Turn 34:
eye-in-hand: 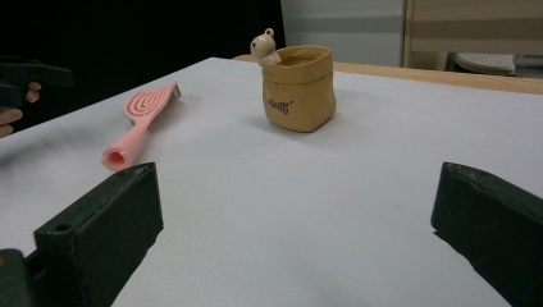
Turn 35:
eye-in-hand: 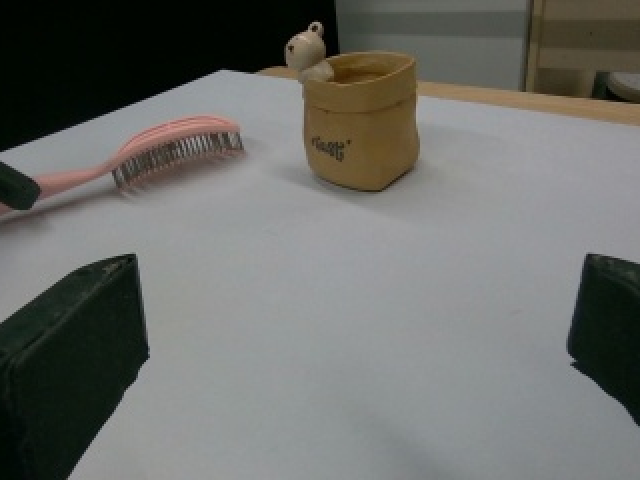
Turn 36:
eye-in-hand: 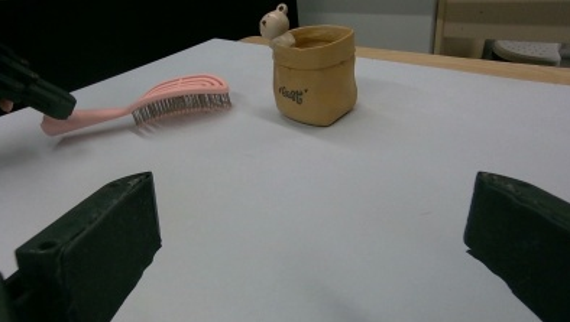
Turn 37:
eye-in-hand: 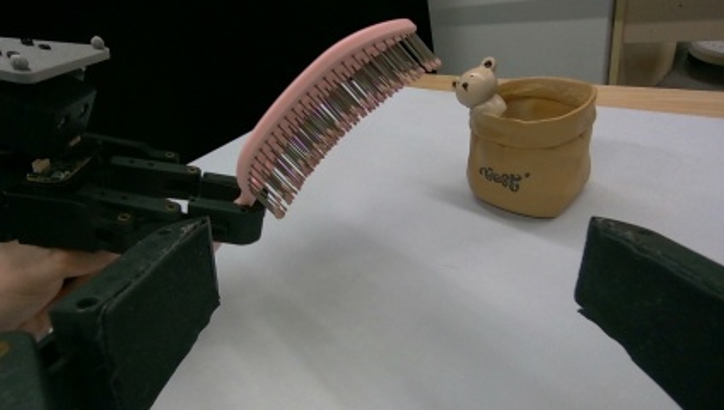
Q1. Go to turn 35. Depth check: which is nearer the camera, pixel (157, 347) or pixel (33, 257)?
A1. Pixel (157, 347).

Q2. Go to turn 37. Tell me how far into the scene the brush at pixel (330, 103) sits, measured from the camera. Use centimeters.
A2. 17.7 cm.

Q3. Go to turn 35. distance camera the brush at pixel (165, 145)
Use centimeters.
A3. 38.7 cm.

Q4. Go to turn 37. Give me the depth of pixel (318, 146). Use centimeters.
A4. 18.6 cm.

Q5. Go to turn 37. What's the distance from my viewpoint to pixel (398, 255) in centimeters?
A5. 27.0 cm.

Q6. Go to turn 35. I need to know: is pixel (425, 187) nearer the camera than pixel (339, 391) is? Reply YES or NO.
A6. NO.

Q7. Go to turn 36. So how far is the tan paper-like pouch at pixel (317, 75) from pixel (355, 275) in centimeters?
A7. 17.2 cm.

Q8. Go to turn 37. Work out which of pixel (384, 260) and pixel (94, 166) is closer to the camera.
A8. Pixel (94, 166).

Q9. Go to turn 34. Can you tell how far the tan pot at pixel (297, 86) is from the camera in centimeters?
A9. 27.9 cm.

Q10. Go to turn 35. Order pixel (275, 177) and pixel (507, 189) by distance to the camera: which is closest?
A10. Pixel (507, 189).

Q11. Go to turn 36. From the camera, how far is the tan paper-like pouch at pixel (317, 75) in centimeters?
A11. 27.4 cm.

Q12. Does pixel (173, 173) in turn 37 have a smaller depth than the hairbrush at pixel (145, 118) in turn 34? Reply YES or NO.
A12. YES.

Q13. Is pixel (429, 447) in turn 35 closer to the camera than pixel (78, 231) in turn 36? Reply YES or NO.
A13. NO.

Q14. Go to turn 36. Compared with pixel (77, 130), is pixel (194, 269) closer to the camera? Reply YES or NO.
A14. YES.

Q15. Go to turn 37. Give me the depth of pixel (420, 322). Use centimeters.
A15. 22.0 cm.

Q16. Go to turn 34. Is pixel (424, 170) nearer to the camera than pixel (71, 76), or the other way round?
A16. Pixel (424, 170).

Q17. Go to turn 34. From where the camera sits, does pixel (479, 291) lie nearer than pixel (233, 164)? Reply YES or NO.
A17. YES.

